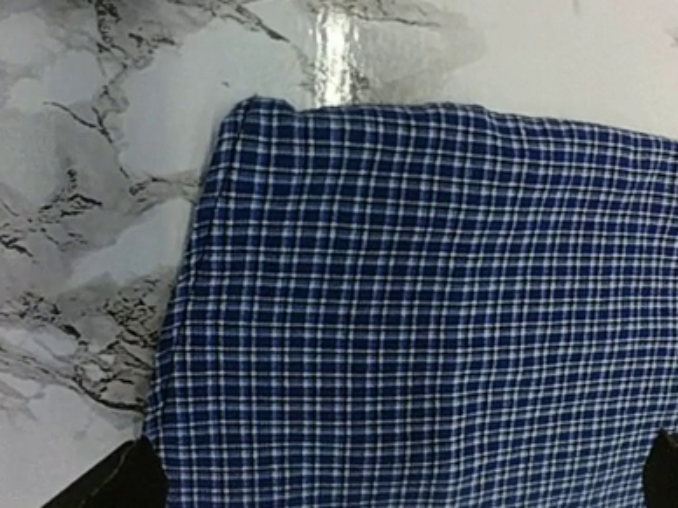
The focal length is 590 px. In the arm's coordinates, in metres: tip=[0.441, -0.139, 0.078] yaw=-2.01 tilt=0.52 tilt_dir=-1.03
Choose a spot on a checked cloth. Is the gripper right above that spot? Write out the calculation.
Checked cloth: pixel (528, 320)
Where the gripper would land: (333, 367)
Offset right in the picture ≈ 0.061 m
Offset up in the picture ≈ 0.007 m
Picture right, in the arm's axes = (cos(yaw), sin(yaw)) = (cos(-2.01), sin(-2.01)) = (-0.425, -0.905)
Picture up, in the arm's axes = (-sin(yaw), cos(yaw)) = (0.905, -0.425)
Move = offset right × picture right + offset up × picture up = 0.061 × (-0.425, -0.905) + 0.007 × (0.905, -0.425) = (-0.020, -0.058) m
New position = tip + move = (0.441, -0.139) + (-0.020, -0.058) = (0.421, -0.197) m
Length of the move = √((-0.020)² + (-0.058)²) = 0.061 m
Lined up (within 0.02 m)? 0.061 ≥ 0.02, so no
